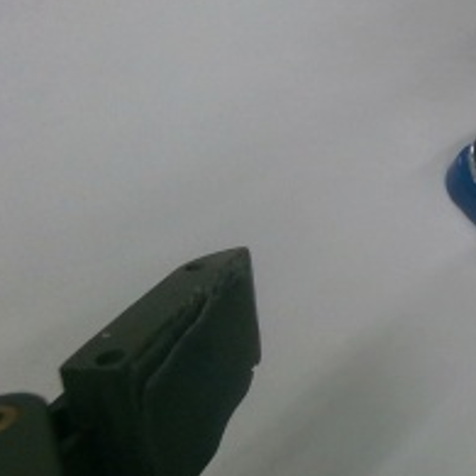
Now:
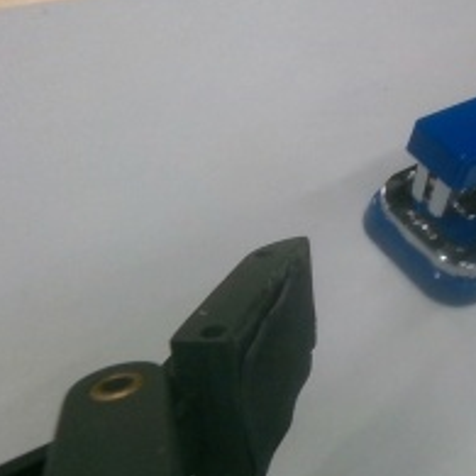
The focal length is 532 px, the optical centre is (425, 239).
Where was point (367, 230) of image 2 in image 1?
[451, 193]
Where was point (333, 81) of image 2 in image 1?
[405, 18]
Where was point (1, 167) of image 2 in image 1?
[58, 108]
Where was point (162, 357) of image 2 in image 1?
hidden
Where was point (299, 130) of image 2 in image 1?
[371, 74]
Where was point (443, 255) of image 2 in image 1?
out of view
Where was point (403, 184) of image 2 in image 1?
out of view
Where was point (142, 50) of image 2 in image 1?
out of view
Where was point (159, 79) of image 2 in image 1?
[218, 10]
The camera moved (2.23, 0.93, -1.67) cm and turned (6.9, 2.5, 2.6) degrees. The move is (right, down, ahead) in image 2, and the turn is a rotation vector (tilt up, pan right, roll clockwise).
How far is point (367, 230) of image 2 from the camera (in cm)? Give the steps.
Same point in image 1: (451, 193)
Lens distortion: small
Corrected for the turn = (451, 193) rotated by (-6.9, -2.5, -2.6) degrees = (427, 257)
Disparity in x = 427 - 367 = 60 px
Pixels from centre = 427 - 425 = 2 px
Depth = (focal length * move right - pixels from centre * move ahead) / disparity = (532 * 2.23 - 2 * (-1.67)) / 60 = (1186.36 - (-3.34)) / 60 = 1189.7 / 60 = 19.8 cm
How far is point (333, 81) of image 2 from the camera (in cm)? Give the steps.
Same point in image 1: (405, 18)
Lens distortion: small
Corrected for the turn = (405, 18) rotated by (-6.9, -2.5, -2.6) degrees = (375, 91)
Disparity in x = 375 - 333 = 42 px
Pixels from centre = 375 - 425 = -50 px
Depth = (focal length * move right - pixels from centre * move ahead) / disparity = (532 * 2.23 - (-50) * (-1.67)) / 42 = (1186.36 - 83.5) / 42 = 1102.86 / 42 = 26.3 cm
